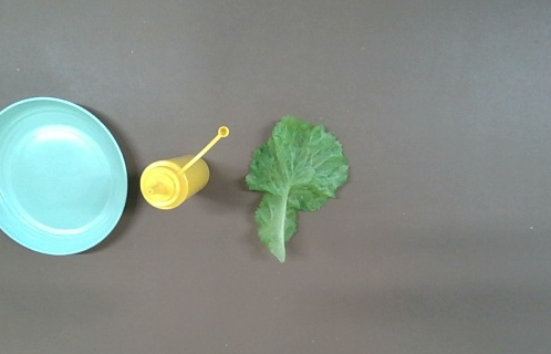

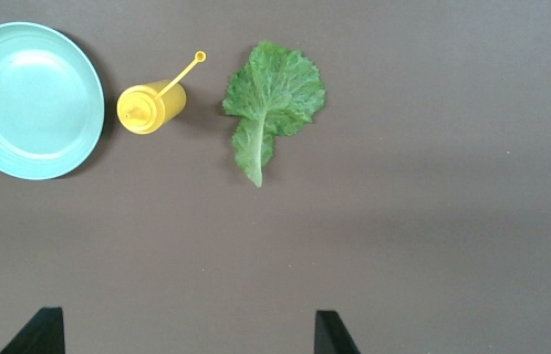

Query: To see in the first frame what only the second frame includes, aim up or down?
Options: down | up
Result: down
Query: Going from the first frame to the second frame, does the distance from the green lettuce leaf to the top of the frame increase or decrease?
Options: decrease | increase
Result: decrease
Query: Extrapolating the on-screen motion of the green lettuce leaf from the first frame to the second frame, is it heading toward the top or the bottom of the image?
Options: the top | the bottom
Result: the top
